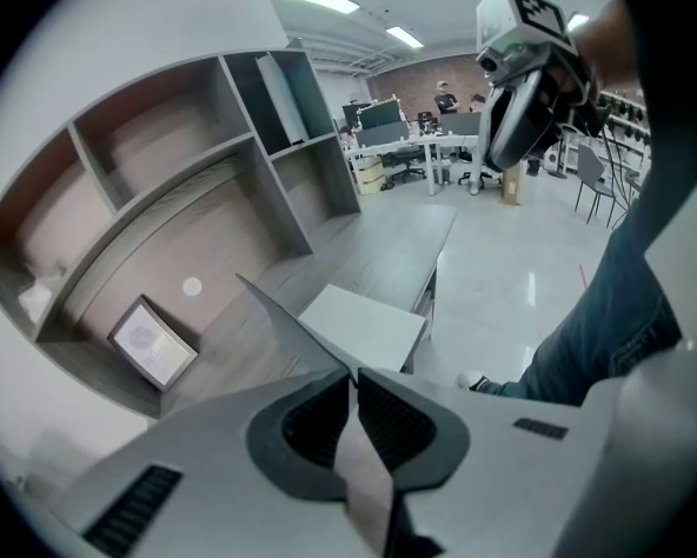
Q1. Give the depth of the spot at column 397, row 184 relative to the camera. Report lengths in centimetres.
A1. 291.8 cm

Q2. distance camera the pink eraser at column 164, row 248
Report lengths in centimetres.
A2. I don't see any pink eraser in this image.

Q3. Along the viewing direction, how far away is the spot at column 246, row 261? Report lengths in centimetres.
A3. 48.8 cm

